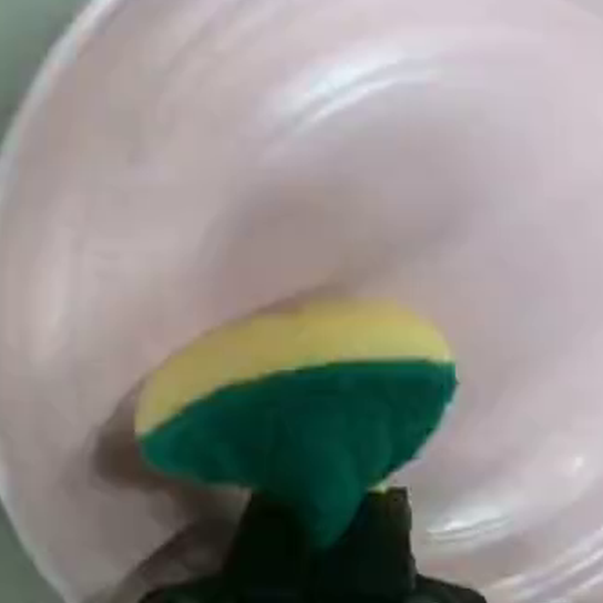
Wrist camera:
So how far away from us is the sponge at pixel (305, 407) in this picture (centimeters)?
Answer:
14 centimeters
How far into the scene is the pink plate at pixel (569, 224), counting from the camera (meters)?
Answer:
0.17 meters
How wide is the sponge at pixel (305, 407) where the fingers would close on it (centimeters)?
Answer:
5 centimeters
